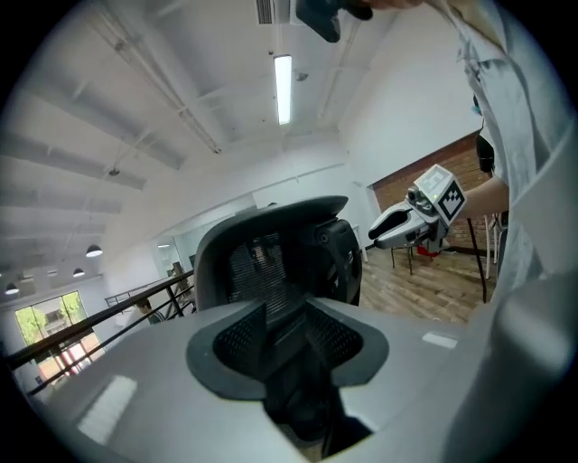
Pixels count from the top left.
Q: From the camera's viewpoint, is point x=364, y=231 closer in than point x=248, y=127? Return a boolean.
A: False
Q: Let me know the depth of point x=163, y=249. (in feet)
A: 10.0
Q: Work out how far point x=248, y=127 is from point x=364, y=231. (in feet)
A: 12.1
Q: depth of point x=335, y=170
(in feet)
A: 10.3
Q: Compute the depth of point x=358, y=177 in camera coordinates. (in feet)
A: 10.1
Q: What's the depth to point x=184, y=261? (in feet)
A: 10.5
